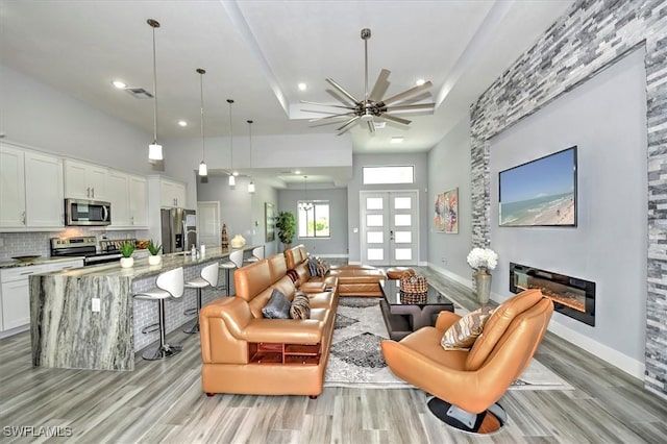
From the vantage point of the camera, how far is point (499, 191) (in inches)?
184

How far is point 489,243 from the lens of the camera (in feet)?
16.6

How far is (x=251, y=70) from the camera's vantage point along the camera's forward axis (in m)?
4.02

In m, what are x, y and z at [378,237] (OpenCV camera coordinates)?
(1.42, 0.47, 9.27)

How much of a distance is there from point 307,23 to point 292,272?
332 cm

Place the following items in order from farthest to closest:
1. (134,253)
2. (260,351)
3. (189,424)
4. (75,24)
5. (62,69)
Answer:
(134,253)
(62,69)
(75,24)
(260,351)
(189,424)

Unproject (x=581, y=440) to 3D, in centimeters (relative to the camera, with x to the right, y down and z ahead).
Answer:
(158, 139, 189)

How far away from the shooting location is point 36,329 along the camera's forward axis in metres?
2.93

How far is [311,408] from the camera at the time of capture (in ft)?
7.33

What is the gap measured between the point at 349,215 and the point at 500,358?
7.58 m

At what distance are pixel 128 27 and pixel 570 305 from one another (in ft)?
18.7

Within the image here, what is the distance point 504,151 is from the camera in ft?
15.1

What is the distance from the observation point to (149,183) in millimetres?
6211

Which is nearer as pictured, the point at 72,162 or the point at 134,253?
the point at 72,162

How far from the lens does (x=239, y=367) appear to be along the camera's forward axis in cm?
231

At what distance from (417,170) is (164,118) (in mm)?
6783

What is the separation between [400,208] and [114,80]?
7.41 metres

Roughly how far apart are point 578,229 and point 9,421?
17.2 ft

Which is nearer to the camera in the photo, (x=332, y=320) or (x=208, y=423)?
(x=208, y=423)

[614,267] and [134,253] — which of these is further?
[134,253]

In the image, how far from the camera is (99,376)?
276cm

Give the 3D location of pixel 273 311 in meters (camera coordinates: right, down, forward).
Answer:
(-0.54, 0.80, 2.64)

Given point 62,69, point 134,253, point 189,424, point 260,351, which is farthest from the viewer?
point 134,253
